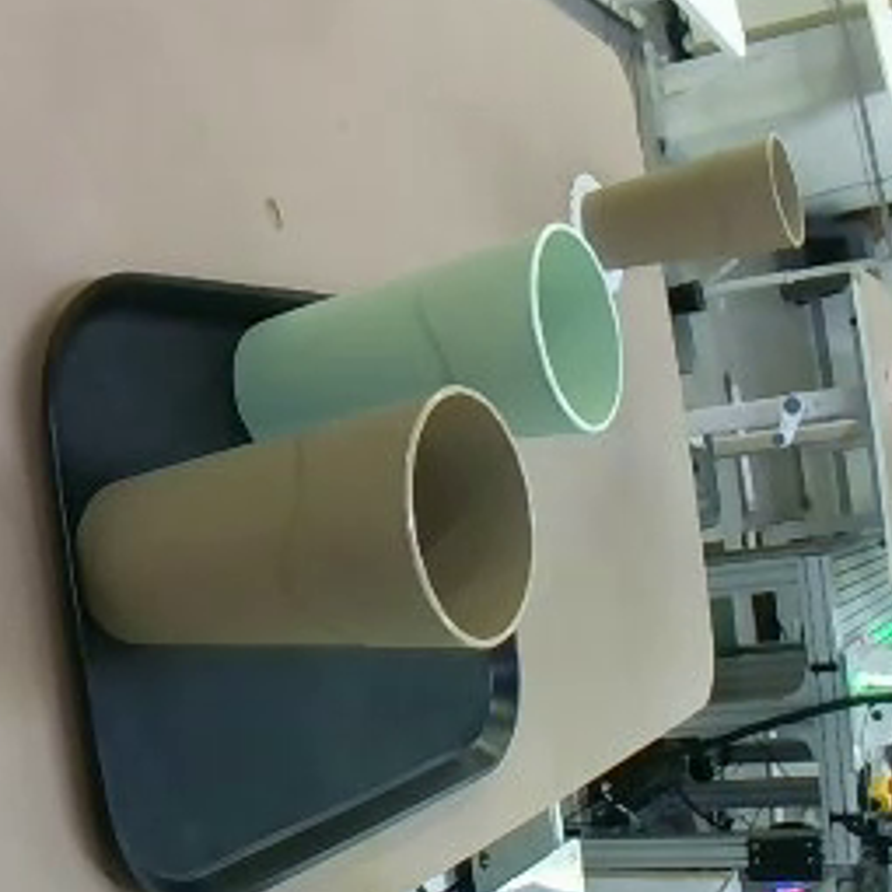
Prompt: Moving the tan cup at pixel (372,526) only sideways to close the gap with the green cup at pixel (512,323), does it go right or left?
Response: right

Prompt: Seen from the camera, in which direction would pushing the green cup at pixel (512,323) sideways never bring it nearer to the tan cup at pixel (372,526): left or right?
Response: right

